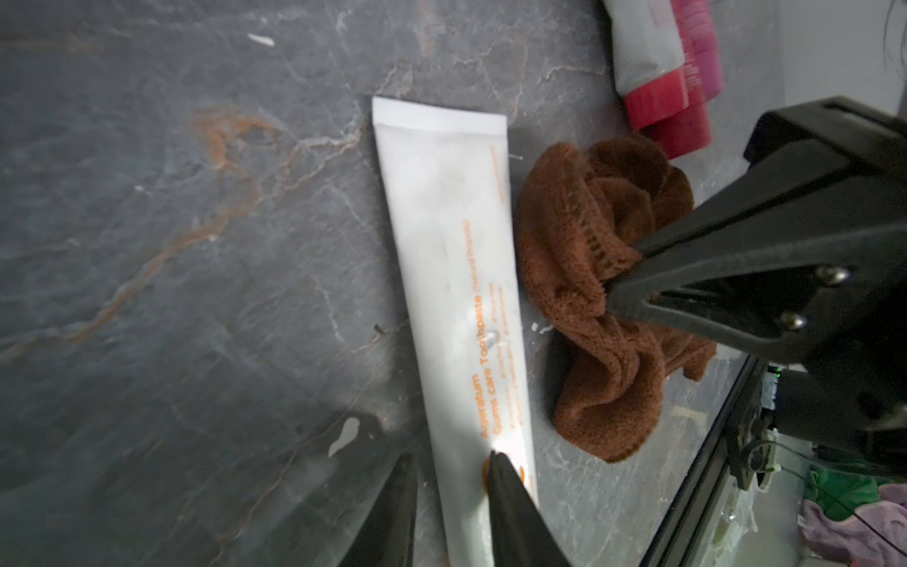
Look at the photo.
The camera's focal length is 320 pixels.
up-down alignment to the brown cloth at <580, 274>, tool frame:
40 millimetres up
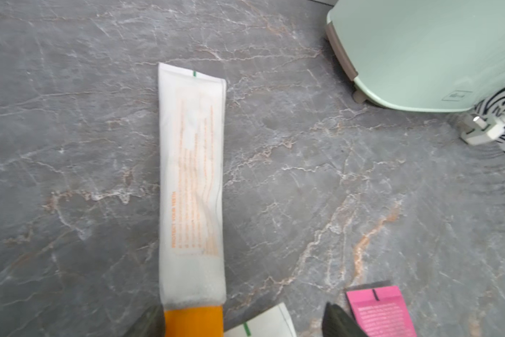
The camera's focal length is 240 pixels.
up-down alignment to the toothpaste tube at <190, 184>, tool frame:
26 millimetres up
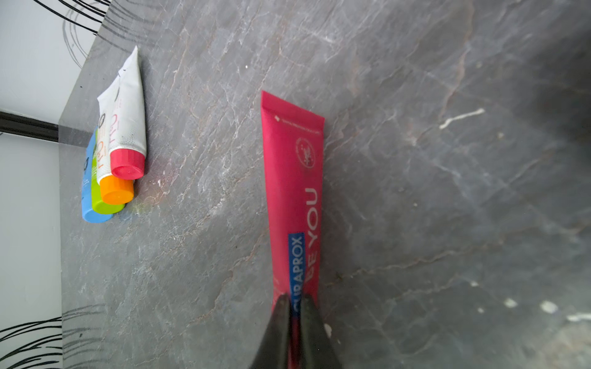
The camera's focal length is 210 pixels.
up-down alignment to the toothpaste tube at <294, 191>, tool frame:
45 millimetres up
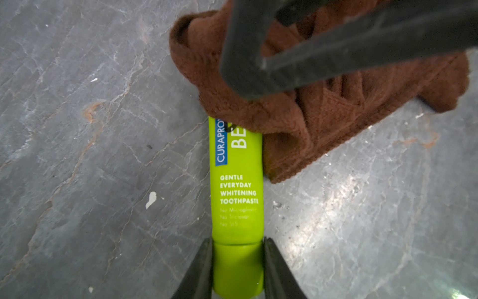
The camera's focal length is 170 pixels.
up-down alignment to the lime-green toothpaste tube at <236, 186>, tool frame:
31 millimetres up
